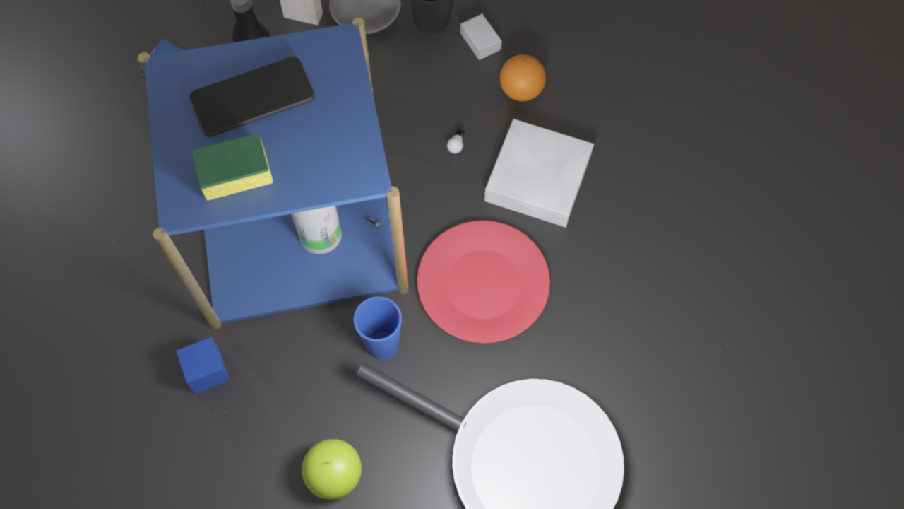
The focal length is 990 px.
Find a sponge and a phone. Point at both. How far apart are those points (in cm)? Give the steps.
Sponge: at (232, 166), depth ≈ 122.0 cm
Phone: at (251, 96), depth ≈ 129.5 cm
Difference across the image ≈ 9.9 cm
Depth difference = 129.5 − 122.0 = 7.5 cm
Total distance = √(difference across the image² + depth difference²) = √(9.9² + 7.5²) = 12.4 cm
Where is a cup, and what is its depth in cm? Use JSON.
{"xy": [378, 326], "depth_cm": 148.9}
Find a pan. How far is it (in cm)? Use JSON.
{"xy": [526, 446], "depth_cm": 143.4}
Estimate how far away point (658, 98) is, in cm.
168.7
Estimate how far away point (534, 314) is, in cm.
150.3
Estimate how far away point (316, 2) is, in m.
1.71
